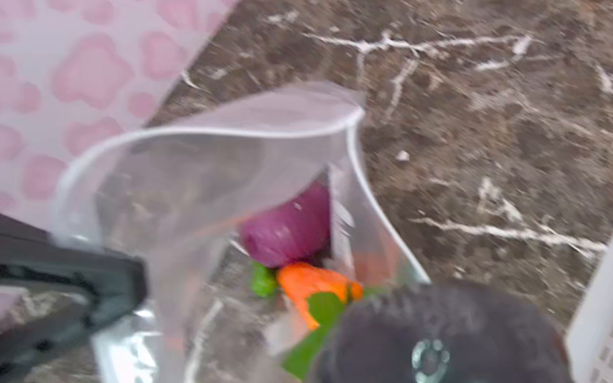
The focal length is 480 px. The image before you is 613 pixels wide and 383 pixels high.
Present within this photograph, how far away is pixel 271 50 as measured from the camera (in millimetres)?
589

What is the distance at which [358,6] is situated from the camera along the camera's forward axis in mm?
534

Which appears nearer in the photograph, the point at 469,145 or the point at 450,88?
the point at 469,145

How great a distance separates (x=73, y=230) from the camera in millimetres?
186

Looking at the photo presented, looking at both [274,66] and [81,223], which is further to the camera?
[274,66]

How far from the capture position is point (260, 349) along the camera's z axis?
0.432 m

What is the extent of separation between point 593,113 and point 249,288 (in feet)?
1.059

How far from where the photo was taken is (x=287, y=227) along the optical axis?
15.12 inches

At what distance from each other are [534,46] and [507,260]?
0.181 m

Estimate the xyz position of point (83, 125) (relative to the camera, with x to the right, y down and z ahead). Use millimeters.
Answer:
(-267, -86, 702)

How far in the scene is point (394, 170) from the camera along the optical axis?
0.418m

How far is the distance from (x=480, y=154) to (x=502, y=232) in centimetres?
6.6

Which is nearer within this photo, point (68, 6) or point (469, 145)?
point (469, 145)

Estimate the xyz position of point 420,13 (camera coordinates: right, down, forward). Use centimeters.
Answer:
(11.7, -17.4, 47.4)

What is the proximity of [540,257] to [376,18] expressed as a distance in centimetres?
30.6

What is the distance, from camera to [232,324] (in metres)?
0.460

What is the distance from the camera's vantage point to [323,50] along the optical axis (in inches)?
21.06

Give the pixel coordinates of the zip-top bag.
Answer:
(205, 163)
